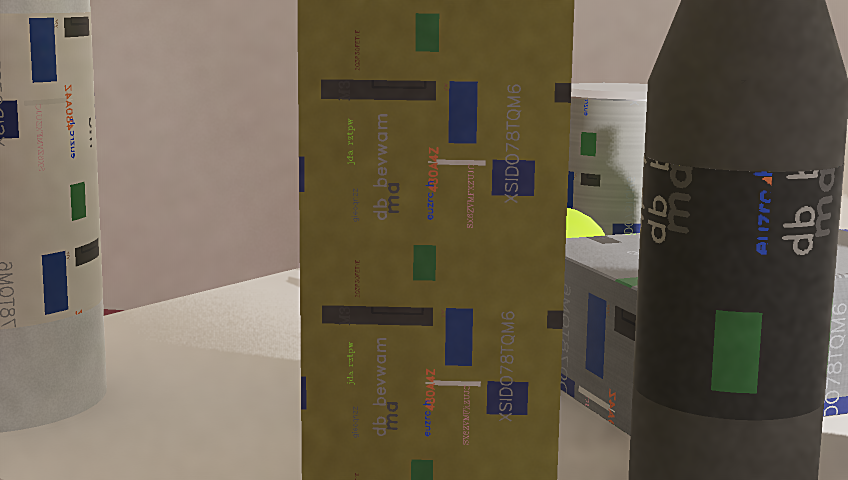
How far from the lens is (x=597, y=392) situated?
47.9 centimetres

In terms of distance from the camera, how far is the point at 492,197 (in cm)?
30.2

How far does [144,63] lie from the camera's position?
3972mm

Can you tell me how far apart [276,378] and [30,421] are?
0.349 feet

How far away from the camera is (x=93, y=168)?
1.558 ft

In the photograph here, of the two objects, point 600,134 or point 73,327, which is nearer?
point 73,327

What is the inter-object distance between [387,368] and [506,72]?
0.08 metres

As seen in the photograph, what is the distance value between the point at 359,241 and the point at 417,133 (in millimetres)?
31

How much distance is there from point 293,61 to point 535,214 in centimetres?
364.6

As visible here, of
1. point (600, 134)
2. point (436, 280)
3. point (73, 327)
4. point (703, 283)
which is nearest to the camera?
point (436, 280)

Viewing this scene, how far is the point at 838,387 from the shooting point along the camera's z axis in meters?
0.48

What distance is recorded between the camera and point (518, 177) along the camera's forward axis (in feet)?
0.99

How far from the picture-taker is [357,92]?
29.8 centimetres

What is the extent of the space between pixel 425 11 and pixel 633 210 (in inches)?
16.45

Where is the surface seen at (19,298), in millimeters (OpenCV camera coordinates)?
(-150, 22, 448)

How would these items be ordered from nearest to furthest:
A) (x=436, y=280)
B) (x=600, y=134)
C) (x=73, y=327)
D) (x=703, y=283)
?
(x=436, y=280)
(x=703, y=283)
(x=73, y=327)
(x=600, y=134)

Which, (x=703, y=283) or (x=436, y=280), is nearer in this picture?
(x=436, y=280)

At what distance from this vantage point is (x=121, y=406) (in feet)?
1.59

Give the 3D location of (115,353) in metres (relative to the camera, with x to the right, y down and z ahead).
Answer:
(-0.141, 0.052, 0.554)

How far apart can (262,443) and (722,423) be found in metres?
0.17

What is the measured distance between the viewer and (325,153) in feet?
0.99

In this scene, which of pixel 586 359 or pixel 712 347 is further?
pixel 586 359

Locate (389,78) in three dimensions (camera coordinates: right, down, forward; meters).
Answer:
(-0.009, -0.040, 0.297)
